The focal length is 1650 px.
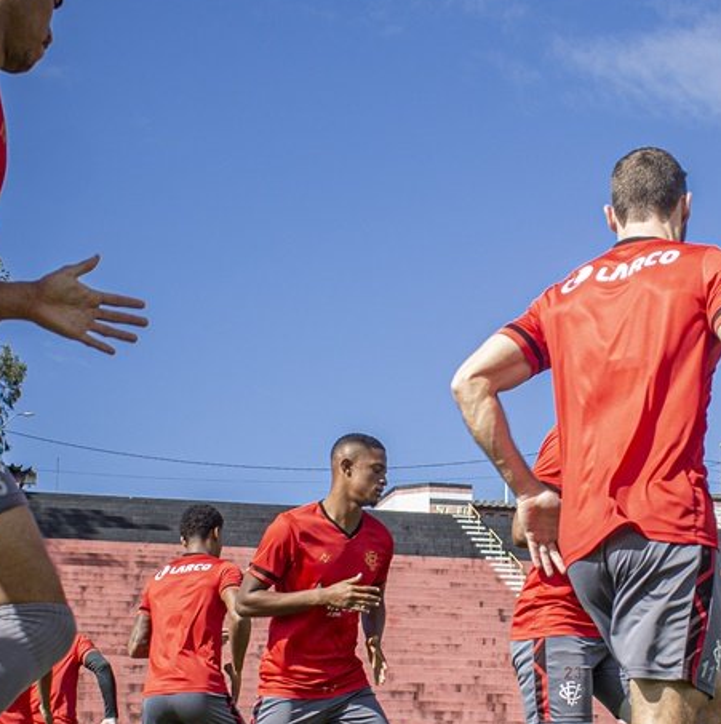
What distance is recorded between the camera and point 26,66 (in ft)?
14.0

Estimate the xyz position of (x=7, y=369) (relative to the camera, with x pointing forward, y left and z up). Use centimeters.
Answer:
(4967, 1054, -28)

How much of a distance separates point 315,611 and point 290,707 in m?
0.51

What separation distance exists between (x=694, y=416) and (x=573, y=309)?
556 millimetres

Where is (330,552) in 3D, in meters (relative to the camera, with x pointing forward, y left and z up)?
(8.70, 0.16, -1.01)

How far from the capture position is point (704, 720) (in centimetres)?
560

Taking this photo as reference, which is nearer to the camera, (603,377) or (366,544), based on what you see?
(603,377)

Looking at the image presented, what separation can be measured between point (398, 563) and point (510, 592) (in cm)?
261

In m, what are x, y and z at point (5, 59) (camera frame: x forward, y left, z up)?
(4.20, 0.88, 0.75)

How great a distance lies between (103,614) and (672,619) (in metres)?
29.0

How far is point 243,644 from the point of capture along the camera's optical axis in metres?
8.95

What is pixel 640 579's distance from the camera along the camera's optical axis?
15.4 ft

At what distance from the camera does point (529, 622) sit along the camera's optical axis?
7.45m

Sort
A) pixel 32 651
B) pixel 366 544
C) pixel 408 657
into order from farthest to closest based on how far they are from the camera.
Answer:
pixel 408 657, pixel 366 544, pixel 32 651

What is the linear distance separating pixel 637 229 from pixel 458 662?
2880cm

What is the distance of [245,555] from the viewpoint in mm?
35627

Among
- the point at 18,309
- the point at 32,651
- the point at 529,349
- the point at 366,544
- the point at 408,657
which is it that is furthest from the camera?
the point at 408,657

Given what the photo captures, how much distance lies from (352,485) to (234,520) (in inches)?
1139

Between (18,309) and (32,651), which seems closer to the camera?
(32,651)

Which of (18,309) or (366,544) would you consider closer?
(18,309)

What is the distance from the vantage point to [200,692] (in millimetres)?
9721

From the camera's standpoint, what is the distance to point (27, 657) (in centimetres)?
355

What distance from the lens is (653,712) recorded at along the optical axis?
4.61 metres
